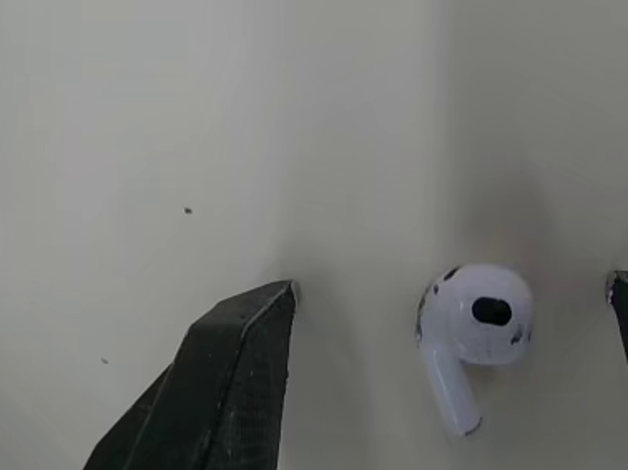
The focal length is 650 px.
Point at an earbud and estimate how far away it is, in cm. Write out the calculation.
Position in the image: (475, 309)
Endpoints: (421, 350), (525, 350)
Size in the image = 525 - 421 = 104 px
Actual size ≈ 1.6 cm
Depth = focal length × actual size / size in the image = 650 × 1.6 / 104 = 10.0 cm
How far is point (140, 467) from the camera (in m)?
0.061
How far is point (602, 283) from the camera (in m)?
0.101
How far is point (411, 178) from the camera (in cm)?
9.8
